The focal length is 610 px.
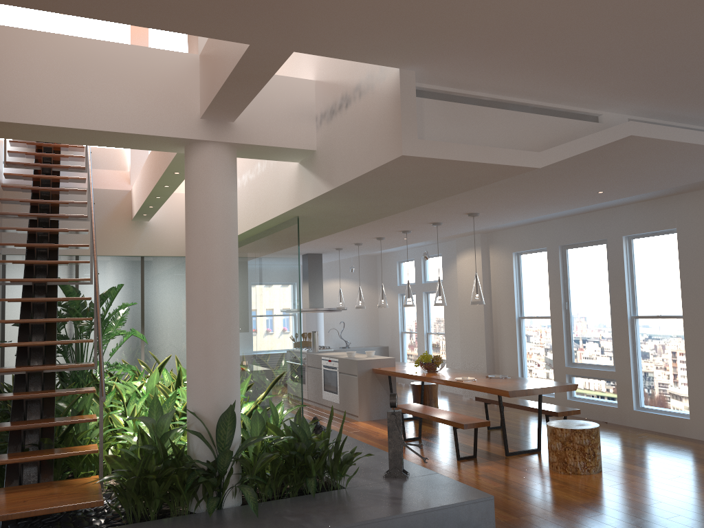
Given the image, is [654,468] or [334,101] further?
[654,468]

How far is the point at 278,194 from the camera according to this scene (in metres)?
4.77

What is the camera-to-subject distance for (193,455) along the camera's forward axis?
3645mm

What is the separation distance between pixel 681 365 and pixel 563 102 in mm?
4631

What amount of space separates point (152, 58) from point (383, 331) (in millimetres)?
10130

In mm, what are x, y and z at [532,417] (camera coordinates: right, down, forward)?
(2436, 2074, 8228)

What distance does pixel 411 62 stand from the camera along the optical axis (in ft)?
9.74

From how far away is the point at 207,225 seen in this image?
372cm

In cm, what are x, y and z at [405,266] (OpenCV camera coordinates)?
(110, 5, 1254)

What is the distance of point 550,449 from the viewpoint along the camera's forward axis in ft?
18.4

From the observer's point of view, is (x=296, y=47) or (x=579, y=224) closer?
(x=296, y=47)

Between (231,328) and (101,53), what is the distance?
5.81 ft

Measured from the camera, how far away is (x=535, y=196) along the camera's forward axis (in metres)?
5.73

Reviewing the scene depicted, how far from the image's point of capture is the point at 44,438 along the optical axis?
388 cm

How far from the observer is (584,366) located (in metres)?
8.19

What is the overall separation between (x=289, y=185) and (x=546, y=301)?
221 inches

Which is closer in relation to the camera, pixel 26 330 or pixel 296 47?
pixel 296 47

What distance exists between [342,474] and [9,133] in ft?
9.32

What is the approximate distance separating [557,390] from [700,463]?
4.56 ft

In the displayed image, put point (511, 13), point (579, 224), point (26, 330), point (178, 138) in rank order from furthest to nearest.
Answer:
point (579, 224) > point (26, 330) > point (178, 138) > point (511, 13)

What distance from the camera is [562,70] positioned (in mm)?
3127

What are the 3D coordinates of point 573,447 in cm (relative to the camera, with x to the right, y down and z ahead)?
(197, 163, 542)

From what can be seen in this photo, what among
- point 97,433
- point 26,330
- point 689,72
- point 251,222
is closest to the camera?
point 689,72
